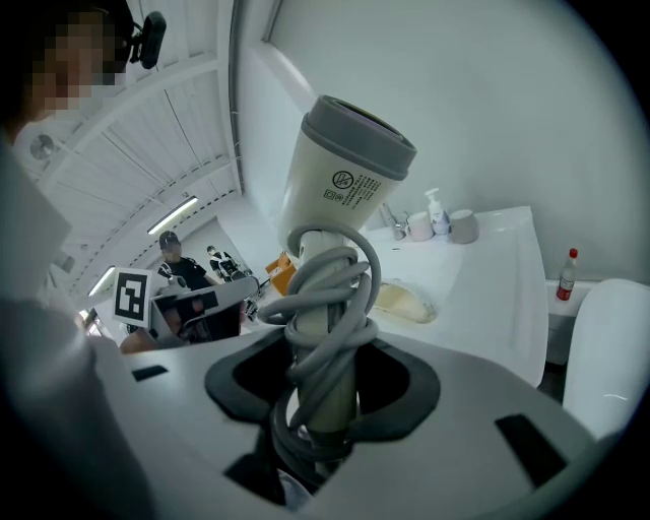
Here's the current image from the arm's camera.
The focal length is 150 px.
[INFO] estimated 3D distance, the surface at (x=268, y=235) to the surface at (x=429, y=326) (centimetres): 397
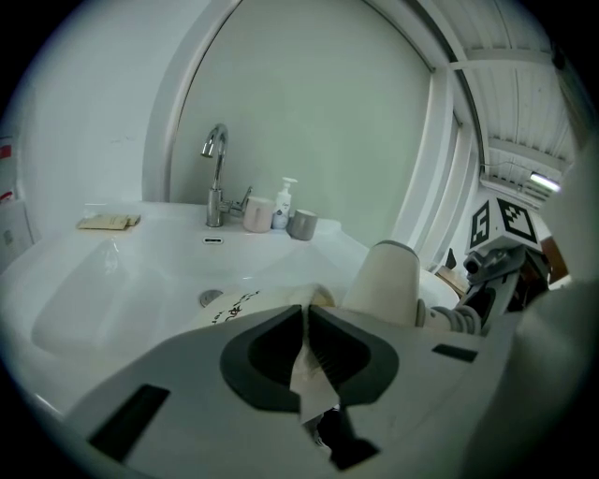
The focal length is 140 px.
[INFO] estimated 3D distance, the surface at (x=402, y=180) to the surface at (x=309, y=249) (centimetres): 103
